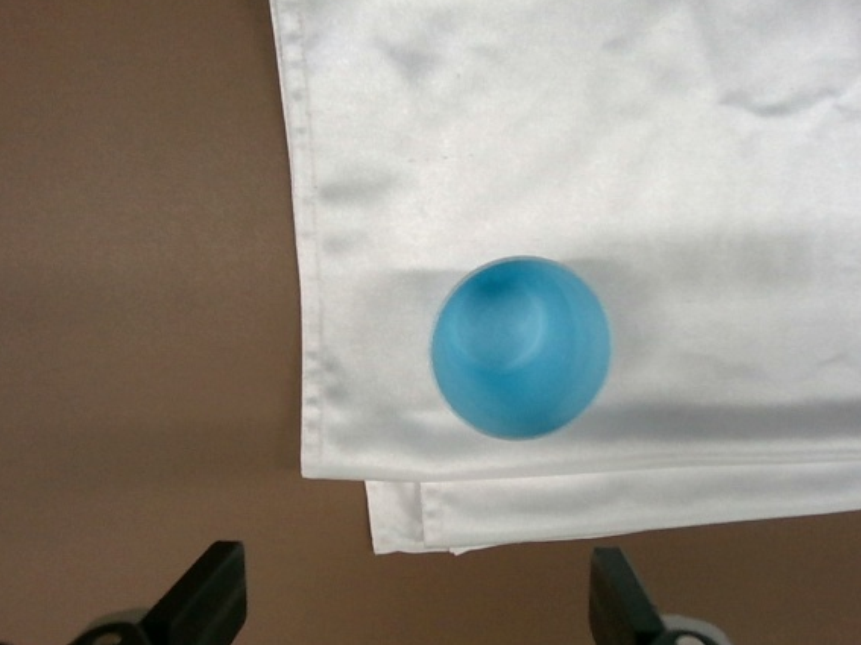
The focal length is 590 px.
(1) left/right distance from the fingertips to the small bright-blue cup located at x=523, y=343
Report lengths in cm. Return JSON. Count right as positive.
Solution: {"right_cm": 4.6}
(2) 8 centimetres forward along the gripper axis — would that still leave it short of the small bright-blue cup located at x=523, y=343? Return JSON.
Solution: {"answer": true}
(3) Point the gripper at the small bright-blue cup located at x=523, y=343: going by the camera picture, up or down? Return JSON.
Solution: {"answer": "up"}
